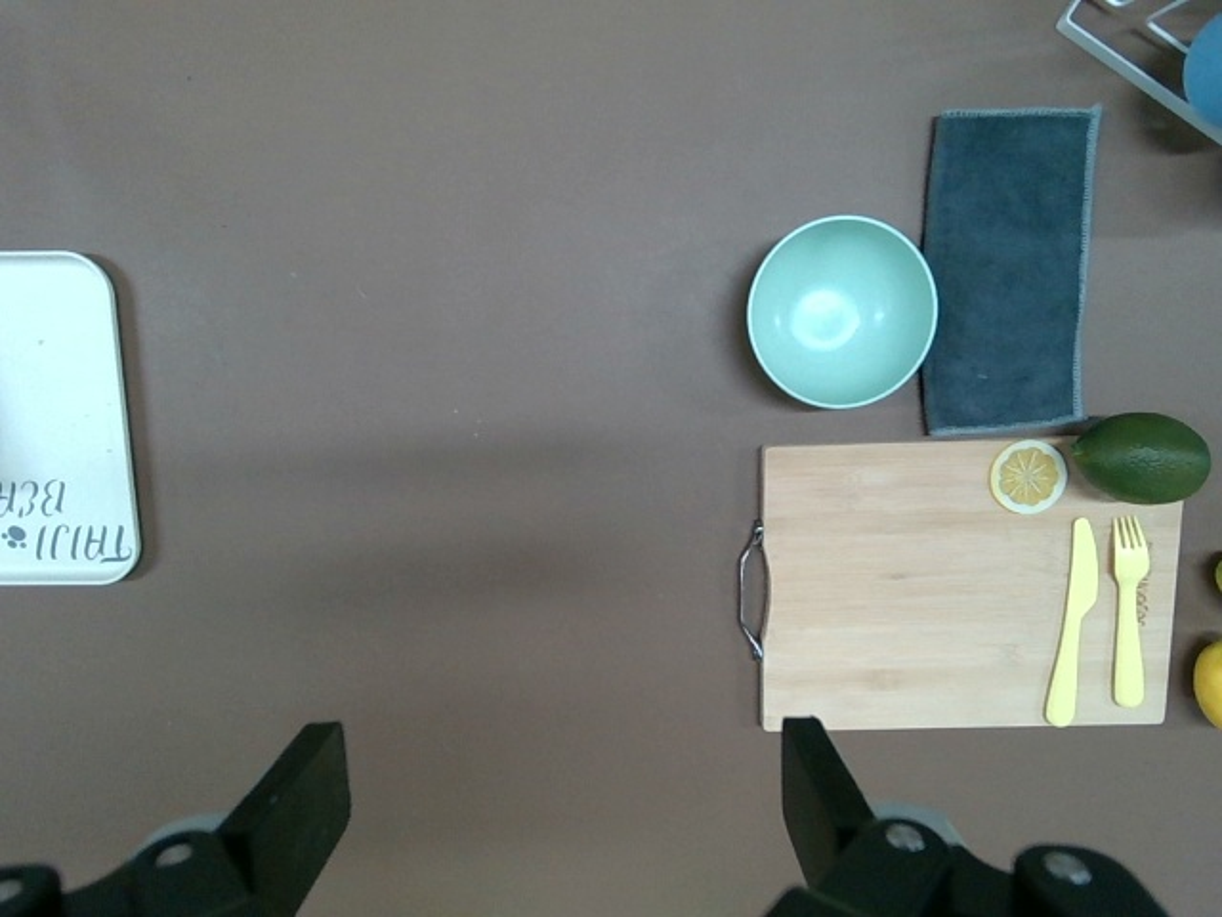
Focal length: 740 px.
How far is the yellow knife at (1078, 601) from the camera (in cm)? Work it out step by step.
Actual span ≈ 16.5 cm
Edges: (1060, 725), (1090, 527)
Span in pixels = √((1090 − 1060)² + (725 − 527)²) = 200 px
Distance = focal length × actual span ÷ span in pixels = 740 × 16.5 ÷ 200 = 61.0 cm
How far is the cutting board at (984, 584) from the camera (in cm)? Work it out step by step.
Actual span ≈ 32.4 cm
Edges: (770, 584), (1175, 584)
Span in pixels = 1175 − 770 = 405 px
Distance = focal length × actual span ÷ span in pixels = 740 × 32.4 ÷ 405 = 59.2 cm
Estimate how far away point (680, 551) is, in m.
0.595
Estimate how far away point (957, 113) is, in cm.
54.2
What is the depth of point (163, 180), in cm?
56.3
